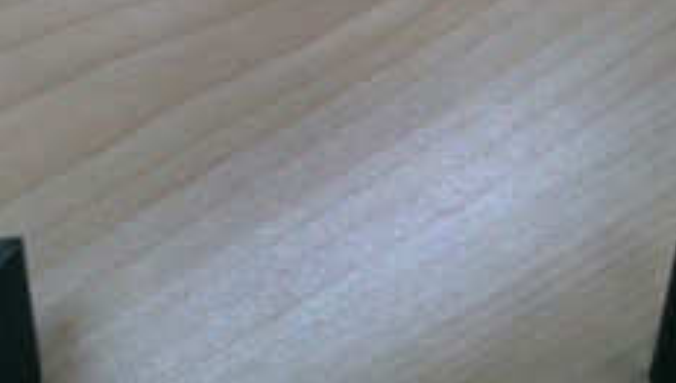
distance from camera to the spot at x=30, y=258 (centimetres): 10.6
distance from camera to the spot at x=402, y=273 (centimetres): 10.9
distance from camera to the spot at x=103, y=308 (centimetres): 10.3
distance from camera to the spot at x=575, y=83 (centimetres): 13.0
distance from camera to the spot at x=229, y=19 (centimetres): 13.4
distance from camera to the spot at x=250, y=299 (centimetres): 10.5
